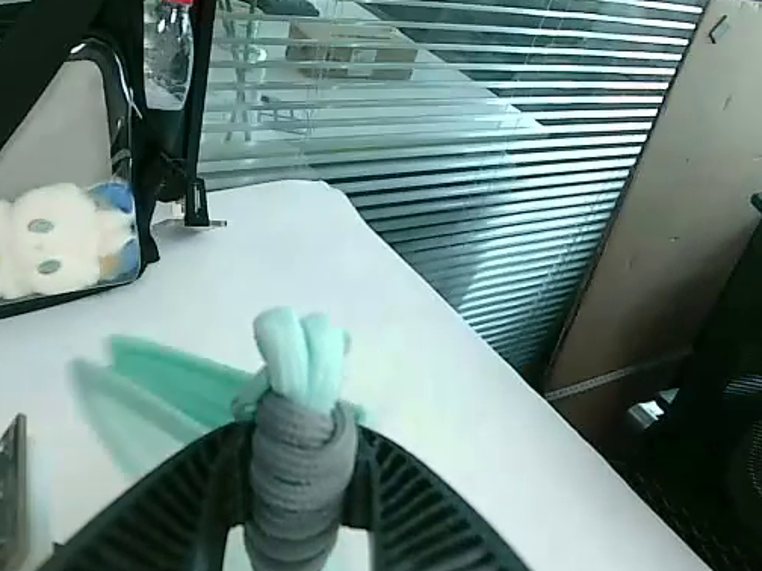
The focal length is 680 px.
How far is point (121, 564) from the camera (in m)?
0.09
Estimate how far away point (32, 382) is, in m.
0.47
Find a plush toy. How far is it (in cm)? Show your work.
Location: (58, 240)
Edges: (32, 191), (57, 294)
Size in the image = sqrt((57 - 32)^2 + (294 - 191)^2) = 106 px
Real size ≈ 7.2 cm
Distance = focal length * real size / size in the image = 680 * 7.2 / 106 = 46.2 cm
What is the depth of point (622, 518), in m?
0.49
